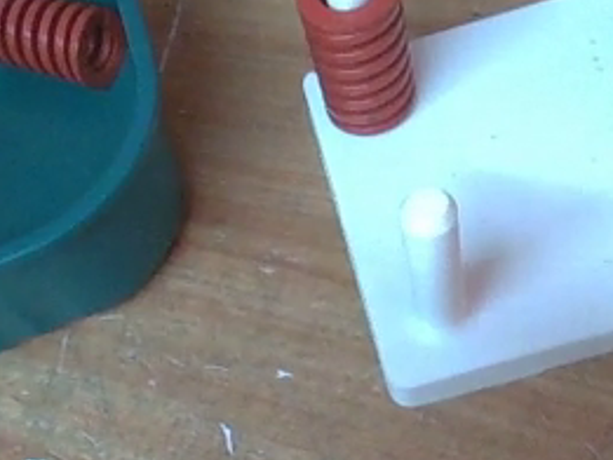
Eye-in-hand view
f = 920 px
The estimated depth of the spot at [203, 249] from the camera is 30.7cm.
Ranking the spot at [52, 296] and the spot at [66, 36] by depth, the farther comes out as the spot at [66, 36].
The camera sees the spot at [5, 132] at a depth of 34.5cm.
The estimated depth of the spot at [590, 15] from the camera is 30.9cm.
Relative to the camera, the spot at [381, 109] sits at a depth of 29.0cm.
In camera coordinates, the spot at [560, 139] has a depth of 28.7cm.
